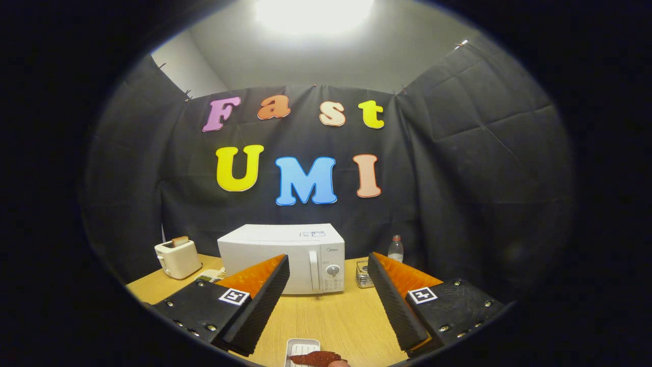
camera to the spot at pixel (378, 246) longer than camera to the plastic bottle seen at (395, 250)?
yes

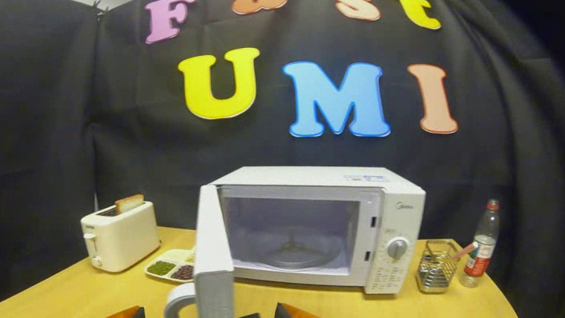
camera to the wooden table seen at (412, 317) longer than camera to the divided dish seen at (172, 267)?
no

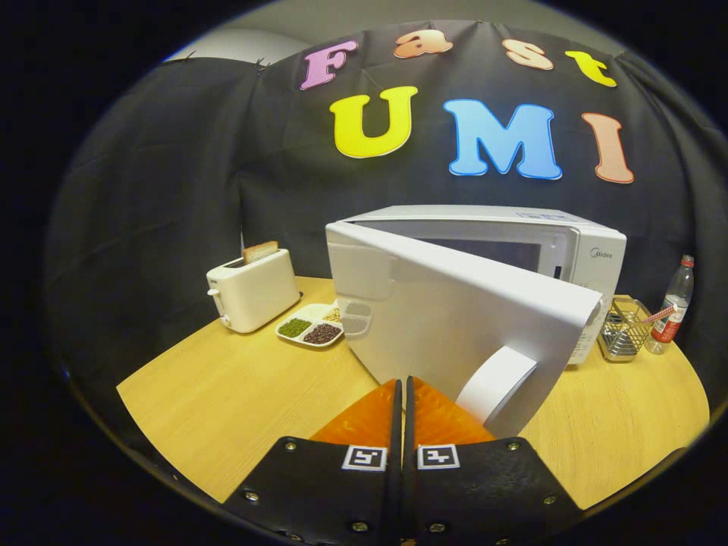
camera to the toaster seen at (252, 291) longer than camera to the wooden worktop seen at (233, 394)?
yes

